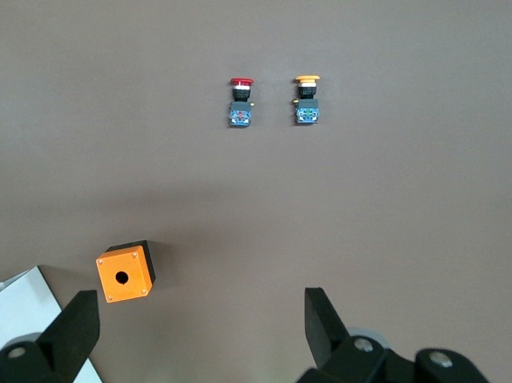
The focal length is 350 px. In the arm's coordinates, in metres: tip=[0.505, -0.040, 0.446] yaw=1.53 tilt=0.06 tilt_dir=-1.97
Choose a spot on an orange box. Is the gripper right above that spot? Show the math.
Orange box: at (125, 266)
Where the gripper would land: (230, 177)
Error right in the picture ≈ -0.174 m
Error up in the picture ≈ -0.137 m
Picture right, in the arm's axes = (cos(yaw), sin(yaw)) = (cos(1.53), sin(1.53)) = (0.041, 0.999)
Picture up, in the arm's axes = (-sin(yaw), cos(yaw)) = (-0.999, 0.041)
Move = error right × picture right + error up × picture up = -0.174 × (0.041, 0.999) + (-0.137) × (-0.999, 0.041) = (0.130, -0.179) m
Target = tip + move = (0.505, -0.040) + (0.130, -0.179) = (0.635, -0.219) m
Length of the move = √(0.130² + (-0.179)²) = 0.221 m
Lined up (within 0.02 m)? 0.221 ≥ 0.02, so no
